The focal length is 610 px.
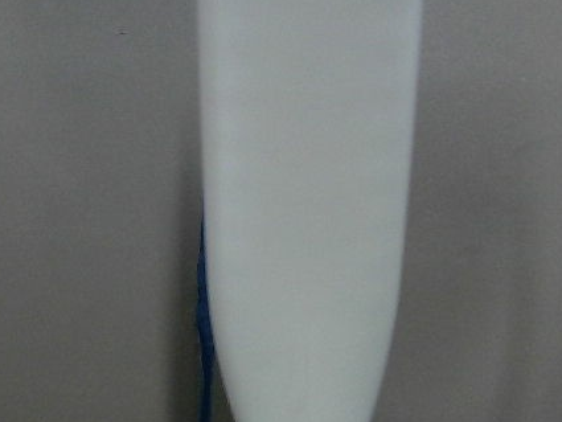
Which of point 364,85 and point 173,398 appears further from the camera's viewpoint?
point 173,398

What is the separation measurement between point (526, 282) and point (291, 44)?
0.677 feet

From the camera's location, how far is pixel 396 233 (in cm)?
11.9

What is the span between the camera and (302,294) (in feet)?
0.372

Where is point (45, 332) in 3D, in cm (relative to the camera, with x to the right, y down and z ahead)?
(-10.8, 5.6, 27.4)

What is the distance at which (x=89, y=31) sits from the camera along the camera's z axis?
0.899 feet

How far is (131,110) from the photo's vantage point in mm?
274

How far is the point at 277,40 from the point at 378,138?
0.026m

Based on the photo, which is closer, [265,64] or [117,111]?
[265,64]

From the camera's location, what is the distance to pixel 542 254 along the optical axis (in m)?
0.277

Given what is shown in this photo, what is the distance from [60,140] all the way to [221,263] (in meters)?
0.187

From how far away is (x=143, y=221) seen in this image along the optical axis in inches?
10.81

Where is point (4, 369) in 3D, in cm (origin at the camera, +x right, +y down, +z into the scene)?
(-12.8, 7.3, 27.4)

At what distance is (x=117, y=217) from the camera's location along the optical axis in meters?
0.274

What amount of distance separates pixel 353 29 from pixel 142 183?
180mm

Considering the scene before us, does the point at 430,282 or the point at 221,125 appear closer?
the point at 221,125

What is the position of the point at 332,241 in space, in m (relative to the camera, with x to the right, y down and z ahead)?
(0.009, 0.006, 0.114)

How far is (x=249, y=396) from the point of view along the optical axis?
0.114 meters

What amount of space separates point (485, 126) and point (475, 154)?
0.043 feet

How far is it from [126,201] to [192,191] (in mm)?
31

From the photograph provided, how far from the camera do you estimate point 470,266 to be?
0.277 m
